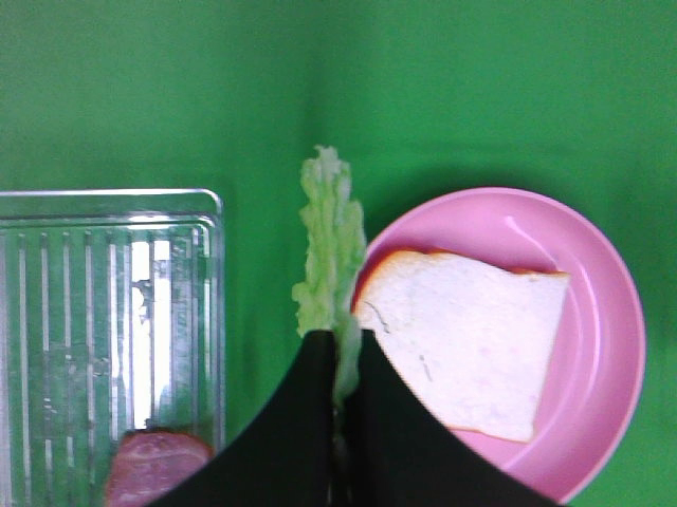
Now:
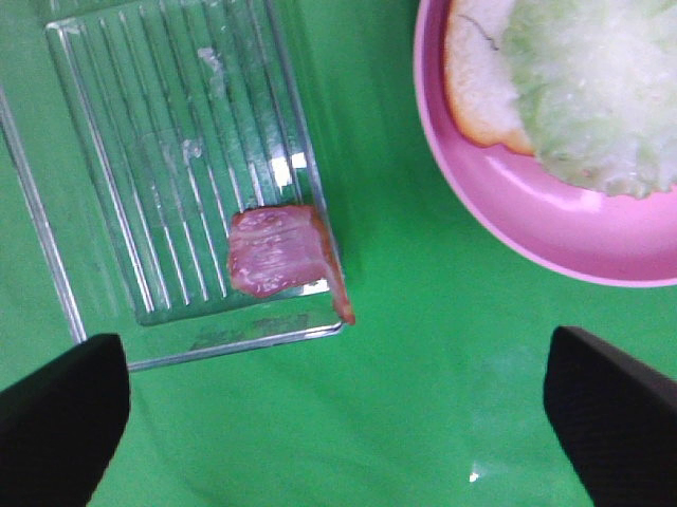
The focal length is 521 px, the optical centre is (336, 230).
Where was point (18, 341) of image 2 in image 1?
out of view
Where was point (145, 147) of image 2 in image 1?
[49, 356]
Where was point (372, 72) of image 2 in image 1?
[285, 320]
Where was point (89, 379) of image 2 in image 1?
on the gripper
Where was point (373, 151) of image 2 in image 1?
[273, 388]
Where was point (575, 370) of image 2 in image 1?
on the gripper
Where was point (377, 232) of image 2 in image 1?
hidden
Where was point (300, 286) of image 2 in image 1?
out of view
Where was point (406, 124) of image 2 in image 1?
hidden
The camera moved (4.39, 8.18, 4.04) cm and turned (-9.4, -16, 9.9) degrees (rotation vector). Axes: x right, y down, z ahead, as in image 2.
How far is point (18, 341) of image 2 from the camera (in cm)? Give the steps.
In image 1: out of view, so can't triangulate
Estimated depth ≈ 31.1 cm
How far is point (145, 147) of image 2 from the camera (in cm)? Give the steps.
In image 1: (49, 356)
Lens distortion: small
Corrected for the turn = (49, 356) rotated by (9.4, 16, -9.9) degrees = (237, 290)
Disparity in y = 290 - 147 = 143 px
Pixels from centre = 290 - 230 = 60 px
Depth = (focal length × move down - pixels from centre × move ahead) / disparity = (521 × 8.18 - 60 × 4.04) / 143 = (4261.78 - 242.4) / 143 = 4019.38 / 143 = 28.1 cm
